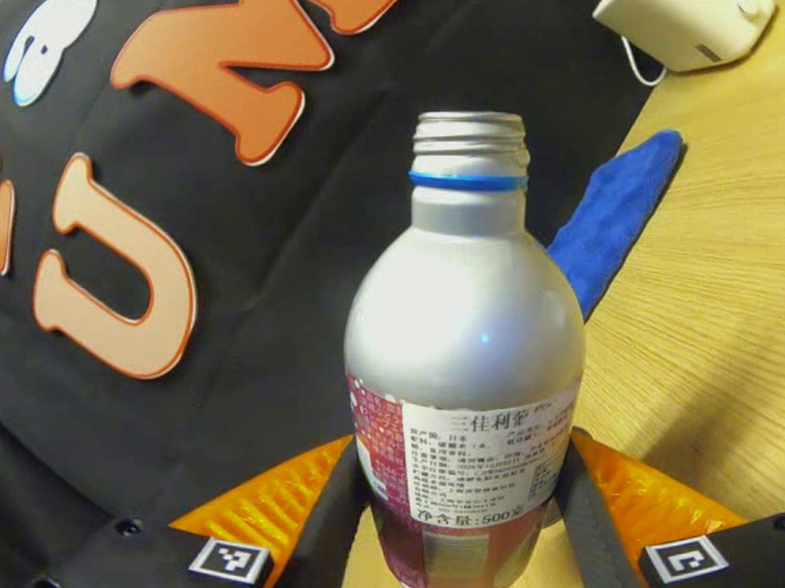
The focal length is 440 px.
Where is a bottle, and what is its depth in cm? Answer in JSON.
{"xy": [466, 321], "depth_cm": 8.8}
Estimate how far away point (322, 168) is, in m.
0.492
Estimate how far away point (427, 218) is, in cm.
9.7
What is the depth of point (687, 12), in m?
0.315
